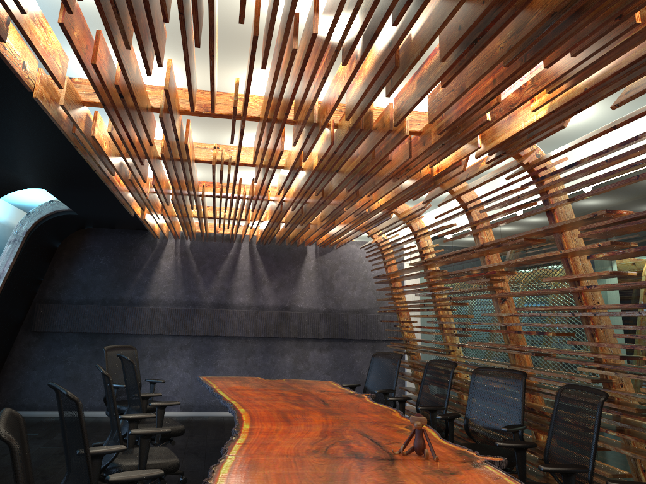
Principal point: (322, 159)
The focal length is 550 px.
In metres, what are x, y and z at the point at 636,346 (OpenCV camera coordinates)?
(2.03, 1.22, 3.59)

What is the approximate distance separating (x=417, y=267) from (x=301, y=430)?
11.0 ft

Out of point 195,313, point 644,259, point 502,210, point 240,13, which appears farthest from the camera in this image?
point 195,313

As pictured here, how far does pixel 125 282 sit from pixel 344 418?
6.13 m

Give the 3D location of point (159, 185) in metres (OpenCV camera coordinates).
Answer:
(-1.70, 0.28, 5.76)

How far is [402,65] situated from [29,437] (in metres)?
7.39

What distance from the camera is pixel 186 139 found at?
434 cm

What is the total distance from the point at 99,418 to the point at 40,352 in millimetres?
1477

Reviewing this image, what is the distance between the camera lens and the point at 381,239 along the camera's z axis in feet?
29.5

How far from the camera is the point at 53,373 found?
9.07 m

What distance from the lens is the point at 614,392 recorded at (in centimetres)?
389

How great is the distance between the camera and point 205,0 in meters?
3.55

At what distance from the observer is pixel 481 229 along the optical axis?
209 inches

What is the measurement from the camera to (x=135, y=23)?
2556mm

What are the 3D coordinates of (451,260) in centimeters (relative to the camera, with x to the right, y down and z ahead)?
(144, 114, 622)

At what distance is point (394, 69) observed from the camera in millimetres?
2974

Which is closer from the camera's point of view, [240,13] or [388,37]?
[240,13]

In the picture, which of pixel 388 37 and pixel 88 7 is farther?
pixel 88 7

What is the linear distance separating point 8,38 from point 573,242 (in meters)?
4.19

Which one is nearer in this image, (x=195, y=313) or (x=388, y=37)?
(x=388, y=37)

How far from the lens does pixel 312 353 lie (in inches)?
390

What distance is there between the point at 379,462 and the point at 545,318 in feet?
12.8

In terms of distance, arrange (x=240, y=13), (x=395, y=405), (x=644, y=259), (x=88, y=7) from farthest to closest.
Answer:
(x=395, y=405), (x=644, y=259), (x=88, y=7), (x=240, y=13)
